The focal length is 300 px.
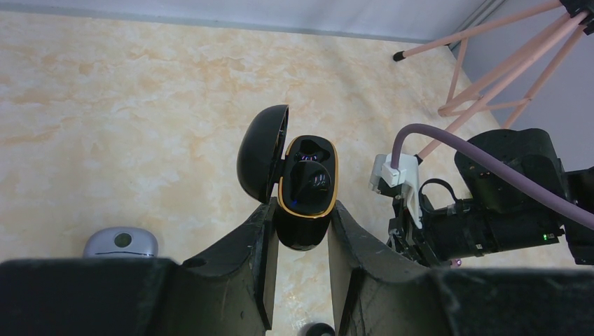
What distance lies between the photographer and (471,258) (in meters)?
0.506

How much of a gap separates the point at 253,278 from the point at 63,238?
31.5 cm

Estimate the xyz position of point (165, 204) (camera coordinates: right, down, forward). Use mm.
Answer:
(-157, 42, 347)

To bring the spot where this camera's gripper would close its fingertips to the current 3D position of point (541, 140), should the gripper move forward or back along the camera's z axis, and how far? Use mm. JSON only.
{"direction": "forward", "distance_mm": 92}

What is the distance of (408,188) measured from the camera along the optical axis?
0.313 m

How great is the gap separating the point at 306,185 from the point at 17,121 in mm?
376

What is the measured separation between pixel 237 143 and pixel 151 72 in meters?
0.154

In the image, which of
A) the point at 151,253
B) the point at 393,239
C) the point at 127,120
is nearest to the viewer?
the point at 151,253

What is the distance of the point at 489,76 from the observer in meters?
0.529

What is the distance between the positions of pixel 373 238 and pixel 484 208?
247 mm

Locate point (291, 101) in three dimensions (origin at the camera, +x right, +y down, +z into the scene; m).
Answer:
(-0.018, -0.110, 0.500)

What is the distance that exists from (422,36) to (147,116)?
0.736m

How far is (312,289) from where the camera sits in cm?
37.3

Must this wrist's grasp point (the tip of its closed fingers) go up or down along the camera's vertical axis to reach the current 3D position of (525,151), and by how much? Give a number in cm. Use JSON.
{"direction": "up", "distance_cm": 3.2}

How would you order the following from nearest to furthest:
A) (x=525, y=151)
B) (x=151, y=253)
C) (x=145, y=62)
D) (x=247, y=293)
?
(x=247, y=293), (x=525, y=151), (x=151, y=253), (x=145, y=62)

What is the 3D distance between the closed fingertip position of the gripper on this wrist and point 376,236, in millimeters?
330

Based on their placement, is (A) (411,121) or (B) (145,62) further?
(A) (411,121)

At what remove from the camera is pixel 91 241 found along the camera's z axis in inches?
11.06

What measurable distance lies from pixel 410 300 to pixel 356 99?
1.829ft

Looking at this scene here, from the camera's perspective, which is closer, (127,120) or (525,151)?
(525,151)

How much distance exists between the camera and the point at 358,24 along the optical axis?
0.685 metres

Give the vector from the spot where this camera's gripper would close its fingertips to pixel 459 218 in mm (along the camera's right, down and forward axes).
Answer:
(164, 33, 163)

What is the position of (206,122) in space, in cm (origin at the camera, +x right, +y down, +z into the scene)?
(-13.2, -6.3, 41.7)

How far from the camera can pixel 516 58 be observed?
483 mm

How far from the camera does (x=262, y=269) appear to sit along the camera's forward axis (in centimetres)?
8.7

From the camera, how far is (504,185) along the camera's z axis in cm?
25.0

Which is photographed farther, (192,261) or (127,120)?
(127,120)
